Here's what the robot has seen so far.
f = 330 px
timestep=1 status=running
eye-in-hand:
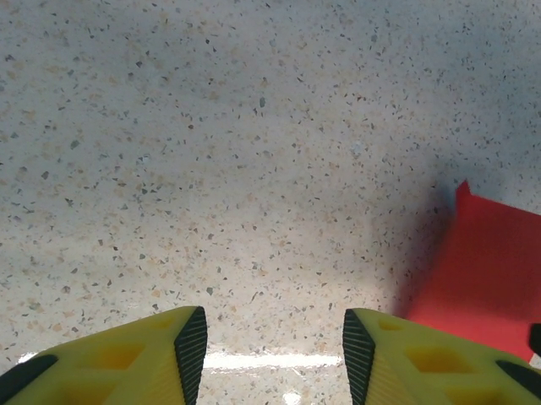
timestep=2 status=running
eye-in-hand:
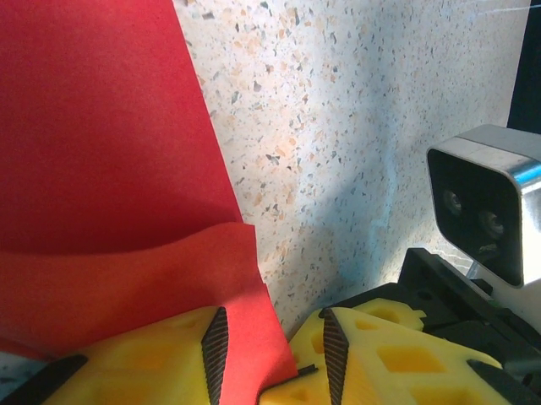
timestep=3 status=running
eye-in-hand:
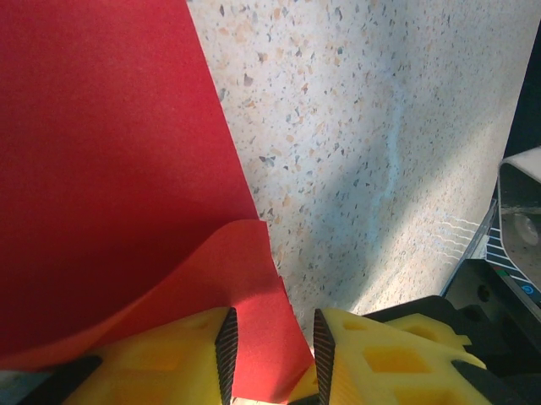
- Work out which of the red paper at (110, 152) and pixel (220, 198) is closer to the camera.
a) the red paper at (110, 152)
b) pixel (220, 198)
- a)
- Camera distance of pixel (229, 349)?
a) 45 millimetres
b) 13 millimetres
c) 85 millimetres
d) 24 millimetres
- c)
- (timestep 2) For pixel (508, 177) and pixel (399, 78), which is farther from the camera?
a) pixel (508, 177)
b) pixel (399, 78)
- b)
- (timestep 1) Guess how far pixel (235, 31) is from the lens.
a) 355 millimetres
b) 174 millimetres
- b)
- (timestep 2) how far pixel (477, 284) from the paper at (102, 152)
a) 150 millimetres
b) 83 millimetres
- a)
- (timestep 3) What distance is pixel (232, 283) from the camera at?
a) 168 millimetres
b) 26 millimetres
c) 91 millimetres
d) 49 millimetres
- c)
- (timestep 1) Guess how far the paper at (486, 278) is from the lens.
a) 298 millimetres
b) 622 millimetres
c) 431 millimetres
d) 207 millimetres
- d)
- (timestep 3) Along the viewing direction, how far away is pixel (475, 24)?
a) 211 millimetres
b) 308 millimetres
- a)
